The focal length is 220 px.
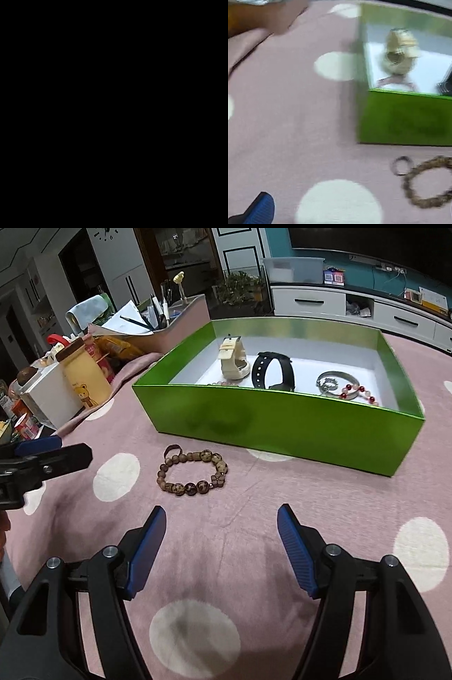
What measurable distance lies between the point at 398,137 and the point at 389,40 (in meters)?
0.154

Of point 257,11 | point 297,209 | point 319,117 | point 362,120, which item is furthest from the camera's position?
point 257,11

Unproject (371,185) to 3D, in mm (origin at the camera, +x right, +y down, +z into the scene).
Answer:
(28, 67, 191)

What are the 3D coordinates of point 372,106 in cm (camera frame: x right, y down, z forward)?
(2.7, -0.5, 18.1)

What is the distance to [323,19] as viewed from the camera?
40.7 cm

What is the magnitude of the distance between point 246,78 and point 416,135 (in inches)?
8.87

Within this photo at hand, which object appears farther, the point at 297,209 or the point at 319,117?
the point at 319,117

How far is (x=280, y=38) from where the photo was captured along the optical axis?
35.2cm

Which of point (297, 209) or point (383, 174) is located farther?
point (383, 174)

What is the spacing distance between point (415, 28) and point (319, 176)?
27.6 centimetres

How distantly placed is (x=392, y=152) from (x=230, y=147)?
16.8 centimetres

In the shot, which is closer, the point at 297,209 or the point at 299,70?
the point at 297,209

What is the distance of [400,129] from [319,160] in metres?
0.083

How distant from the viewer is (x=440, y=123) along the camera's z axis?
19.4 centimetres

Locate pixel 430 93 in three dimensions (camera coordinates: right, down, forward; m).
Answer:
(0.122, -0.028, 0.282)

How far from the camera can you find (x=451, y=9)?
5.415 feet

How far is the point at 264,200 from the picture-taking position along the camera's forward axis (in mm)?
100

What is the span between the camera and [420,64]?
1.073ft

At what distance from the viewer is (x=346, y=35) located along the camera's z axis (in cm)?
37.0

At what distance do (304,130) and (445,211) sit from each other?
16.5cm

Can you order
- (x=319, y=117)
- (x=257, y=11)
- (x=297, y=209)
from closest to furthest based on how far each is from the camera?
(x=297, y=209) < (x=319, y=117) < (x=257, y=11)

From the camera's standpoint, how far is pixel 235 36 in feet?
1.020

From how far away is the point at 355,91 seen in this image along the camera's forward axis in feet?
0.896
